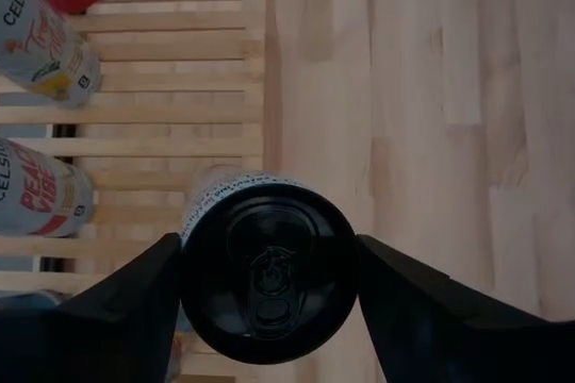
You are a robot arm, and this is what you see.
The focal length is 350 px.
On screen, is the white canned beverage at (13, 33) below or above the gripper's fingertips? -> Above.
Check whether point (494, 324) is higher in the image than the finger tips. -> No.
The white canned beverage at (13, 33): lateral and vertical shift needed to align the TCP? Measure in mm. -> Left 136 mm / up 75 mm.
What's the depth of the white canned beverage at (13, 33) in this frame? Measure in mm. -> ~185 mm.
